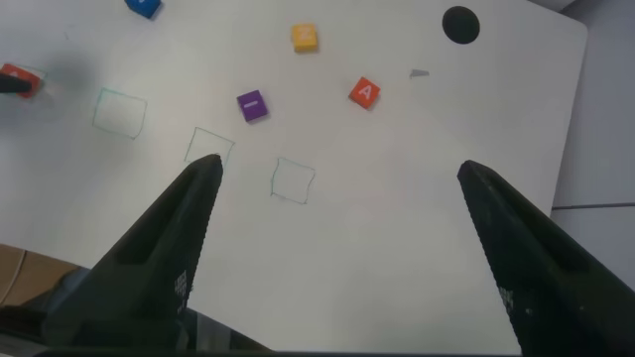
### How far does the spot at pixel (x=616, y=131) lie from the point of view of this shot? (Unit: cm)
Approx. 41.5 centimetres

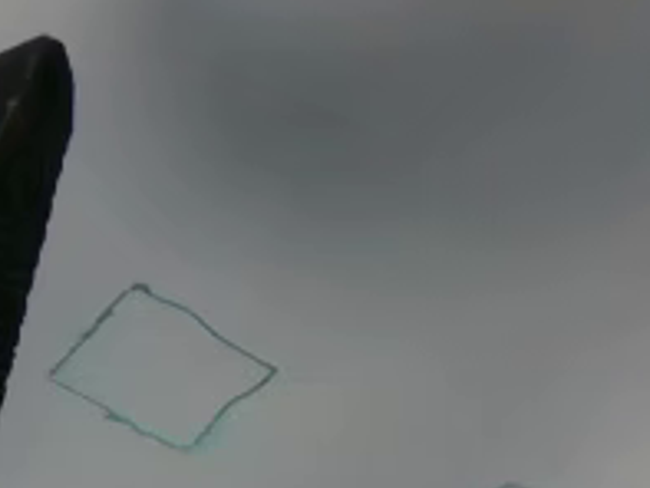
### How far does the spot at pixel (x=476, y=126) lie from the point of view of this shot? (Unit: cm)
Approx. 20.3 centimetres

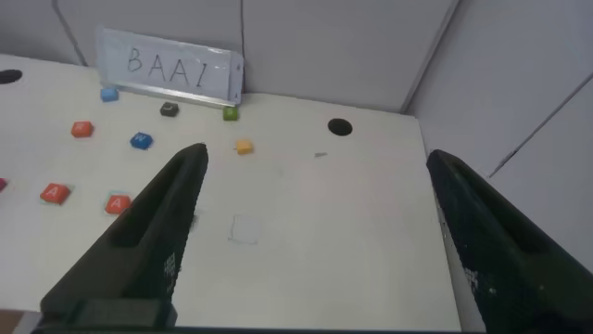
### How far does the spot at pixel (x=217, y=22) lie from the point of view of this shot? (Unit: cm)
Approx. 63.4 centimetres

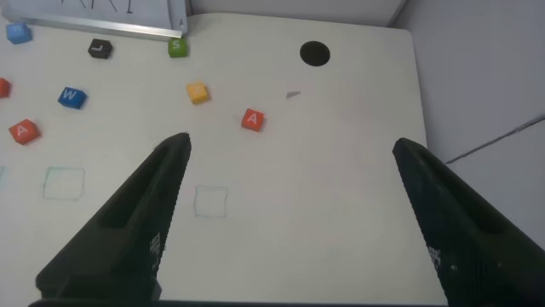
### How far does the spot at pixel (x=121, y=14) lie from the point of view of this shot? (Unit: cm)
Approx. 49.5 centimetres

